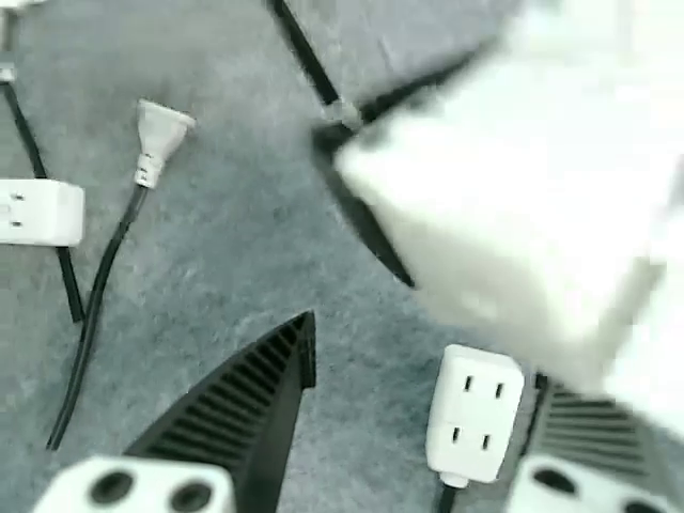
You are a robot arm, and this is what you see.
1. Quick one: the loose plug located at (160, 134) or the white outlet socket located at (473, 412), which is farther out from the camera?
The loose plug.
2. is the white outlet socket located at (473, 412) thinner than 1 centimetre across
No.
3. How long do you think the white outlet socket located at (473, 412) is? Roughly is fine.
5 centimetres.
